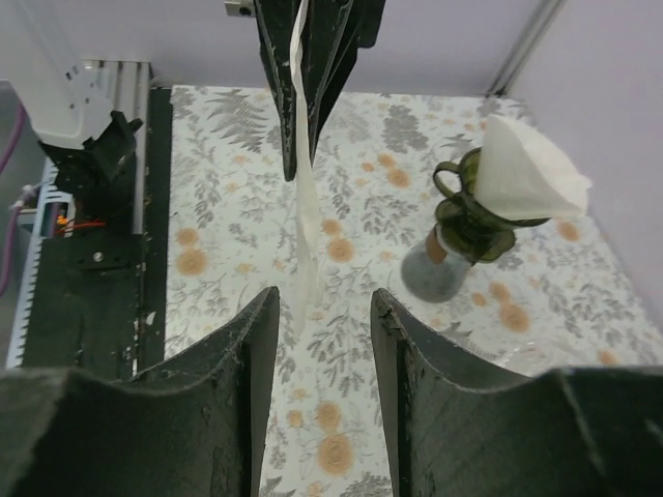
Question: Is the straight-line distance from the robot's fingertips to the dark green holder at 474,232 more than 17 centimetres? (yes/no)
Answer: Yes.

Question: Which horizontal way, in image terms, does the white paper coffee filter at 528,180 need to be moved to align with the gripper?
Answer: Left.

